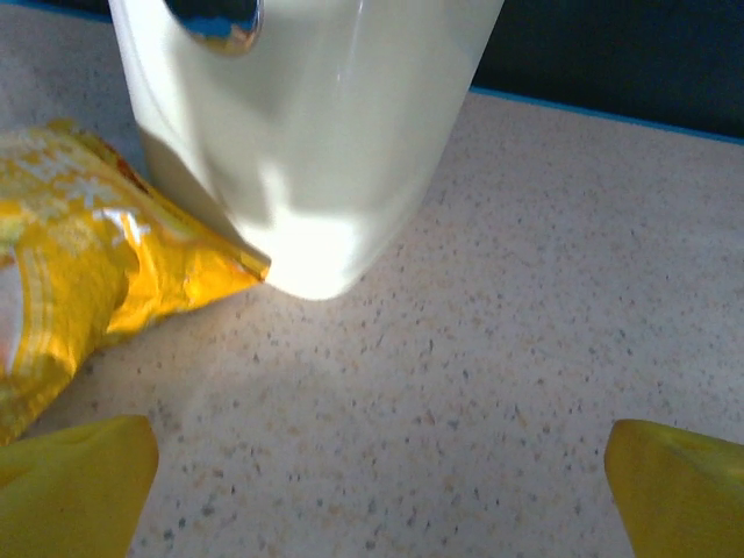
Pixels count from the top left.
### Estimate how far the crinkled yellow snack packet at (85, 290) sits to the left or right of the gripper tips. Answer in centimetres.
9.2 centimetres left

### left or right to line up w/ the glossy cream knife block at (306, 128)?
left

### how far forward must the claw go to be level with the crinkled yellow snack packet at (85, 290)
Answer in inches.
2.1 inches

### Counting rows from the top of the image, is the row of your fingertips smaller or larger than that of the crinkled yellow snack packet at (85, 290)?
larger

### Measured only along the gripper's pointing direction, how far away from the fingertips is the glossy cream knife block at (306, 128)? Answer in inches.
3.6 inches

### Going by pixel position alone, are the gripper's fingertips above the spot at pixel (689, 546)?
yes

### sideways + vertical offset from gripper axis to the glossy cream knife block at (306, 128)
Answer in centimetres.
2.5 centimetres left and 4.9 centimetres up

